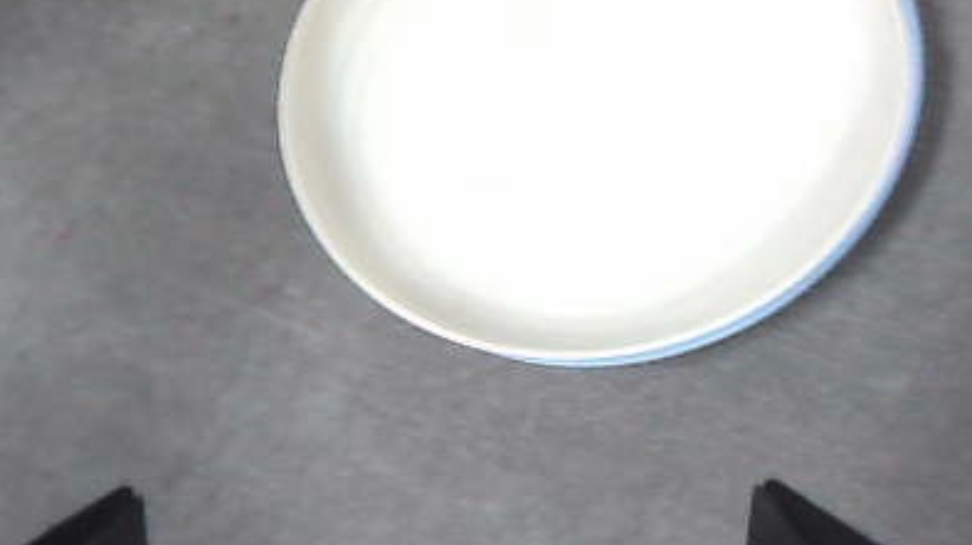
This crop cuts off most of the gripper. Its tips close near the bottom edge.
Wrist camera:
What's the fingertip-to-target distance if the target is the white plate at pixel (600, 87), in m? Digits only.
0.289
